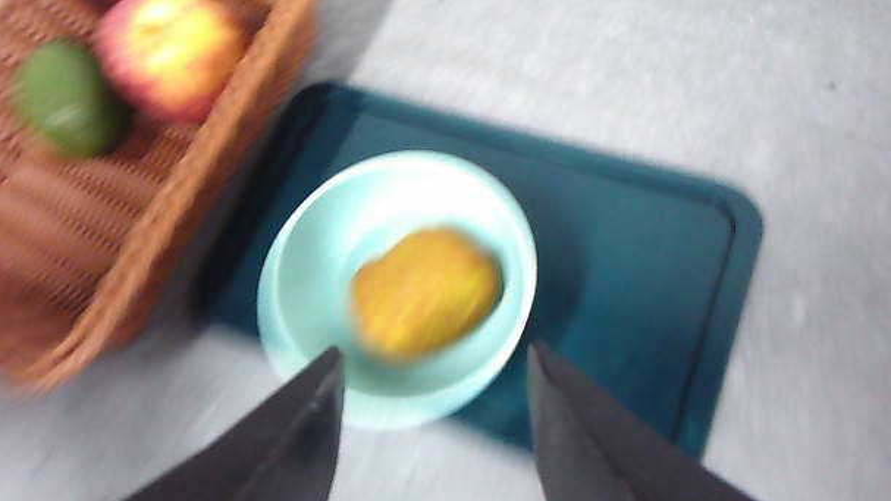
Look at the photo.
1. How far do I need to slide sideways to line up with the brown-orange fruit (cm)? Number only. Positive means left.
0.4
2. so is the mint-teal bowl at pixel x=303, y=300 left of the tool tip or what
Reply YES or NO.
YES
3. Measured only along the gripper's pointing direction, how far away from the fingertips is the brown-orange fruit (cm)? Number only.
15.7
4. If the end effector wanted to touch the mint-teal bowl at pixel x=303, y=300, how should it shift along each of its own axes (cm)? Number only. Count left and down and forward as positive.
6.1, 8.0, 17.0
